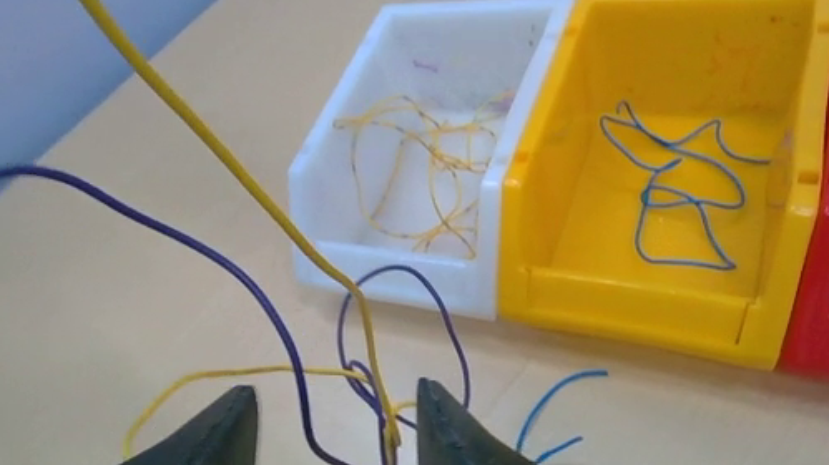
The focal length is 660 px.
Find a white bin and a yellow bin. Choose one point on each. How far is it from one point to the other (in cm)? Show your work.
White bin: pixel (467, 60), depth ≈ 40.7 cm
Yellow bin: pixel (593, 251), depth ≈ 34.8 cm
Offset across the image ≈ 13.7 cm
Depth offset = 40.7 - 34.8 = 5.9 cm
Total distance = sqrt(offset across the image^2 + depth offset^2) = sqrt(13.7^2 + 5.9^2) = 14.9 cm
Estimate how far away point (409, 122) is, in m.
0.434
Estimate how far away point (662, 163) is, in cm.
36.3
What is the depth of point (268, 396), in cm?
37.9
